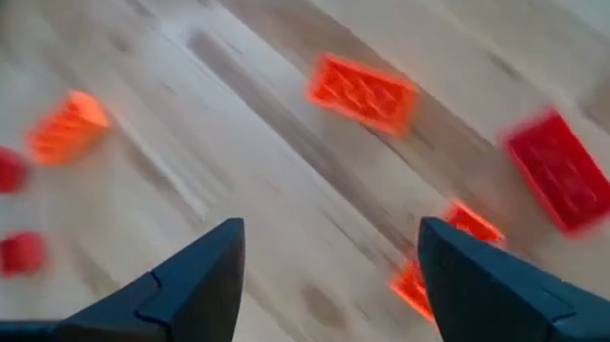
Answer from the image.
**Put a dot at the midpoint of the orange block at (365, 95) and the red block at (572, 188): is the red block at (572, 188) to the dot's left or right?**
right

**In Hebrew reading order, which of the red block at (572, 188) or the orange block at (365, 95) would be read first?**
the red block

